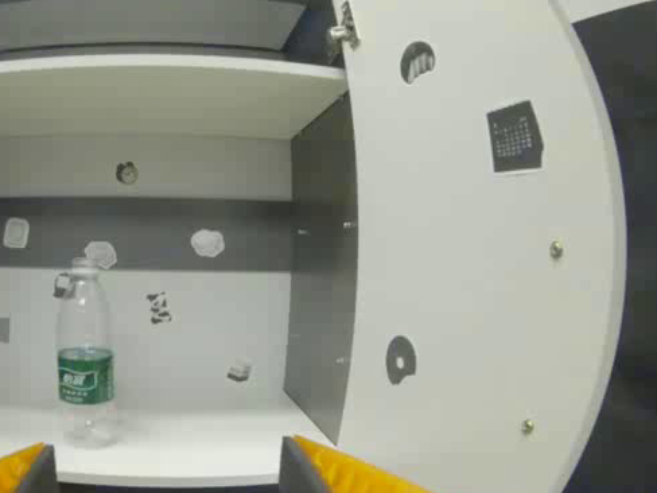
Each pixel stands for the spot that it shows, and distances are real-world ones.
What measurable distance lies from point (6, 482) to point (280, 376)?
0.59 meters

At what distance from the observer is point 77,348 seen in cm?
36.8

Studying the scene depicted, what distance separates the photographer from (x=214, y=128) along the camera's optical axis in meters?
0.61

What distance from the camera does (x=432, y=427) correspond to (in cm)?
28.3

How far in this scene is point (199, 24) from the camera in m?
0.55

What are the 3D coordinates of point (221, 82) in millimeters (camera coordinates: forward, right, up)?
(440, -105, 208)

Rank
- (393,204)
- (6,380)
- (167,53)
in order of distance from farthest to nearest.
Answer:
1. (167,53)
2. (6,380)
3. (393,204)

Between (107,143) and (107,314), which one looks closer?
(107,314)

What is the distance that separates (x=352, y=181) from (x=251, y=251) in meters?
0.24

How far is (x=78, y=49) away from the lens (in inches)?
21.22

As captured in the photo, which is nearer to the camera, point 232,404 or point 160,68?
point 160,68

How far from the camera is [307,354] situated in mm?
581

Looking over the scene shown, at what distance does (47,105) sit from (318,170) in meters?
0.37

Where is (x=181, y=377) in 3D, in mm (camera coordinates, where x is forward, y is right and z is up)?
(586, -210, -224)

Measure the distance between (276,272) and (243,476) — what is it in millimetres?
372

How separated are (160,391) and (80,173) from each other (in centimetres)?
39.7

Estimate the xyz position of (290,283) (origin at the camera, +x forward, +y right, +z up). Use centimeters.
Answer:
(67.2, -5.9, -6.5)

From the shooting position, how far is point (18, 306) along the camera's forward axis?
0.49m

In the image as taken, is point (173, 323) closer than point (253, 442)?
No

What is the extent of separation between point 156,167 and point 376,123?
372 mm

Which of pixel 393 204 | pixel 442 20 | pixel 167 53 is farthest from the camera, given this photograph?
pixel 167 53

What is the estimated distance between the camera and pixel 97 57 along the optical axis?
1.115 feet

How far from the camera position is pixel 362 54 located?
396 mm
